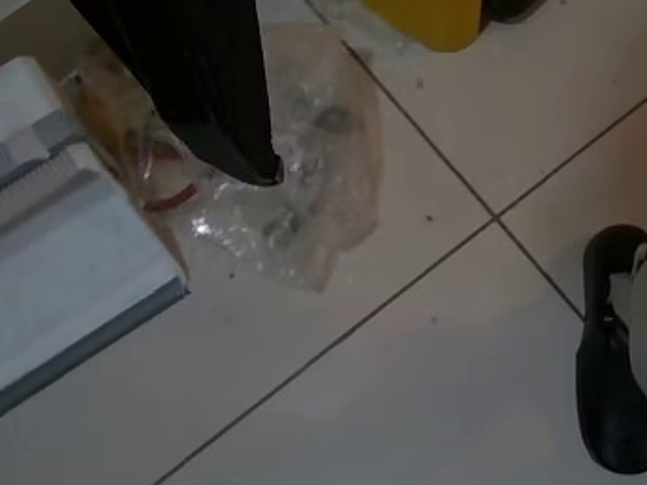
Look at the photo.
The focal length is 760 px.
Find the depth of the spot at pixel (102, 320). Reply in plain English.
Answer: The camera depth at the spot at pixel (102, 320) is 633 mm.
What's the camera's distance to the spot at pixel (15, 224)? Reply in plain English.
Answer: The spot at pixel (15, 224) sits 612 mm from the camera.
Distance of the glossy cream floor tiles @ (388, 431) from the lens? Reply in plain English. Answer 'N/A' if you can't see it.
Answer: The camera is separated from the glossy cream floor tiles @ (388, 431) by 601 mm.
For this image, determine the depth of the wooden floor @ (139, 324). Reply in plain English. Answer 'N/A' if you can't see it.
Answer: N/A
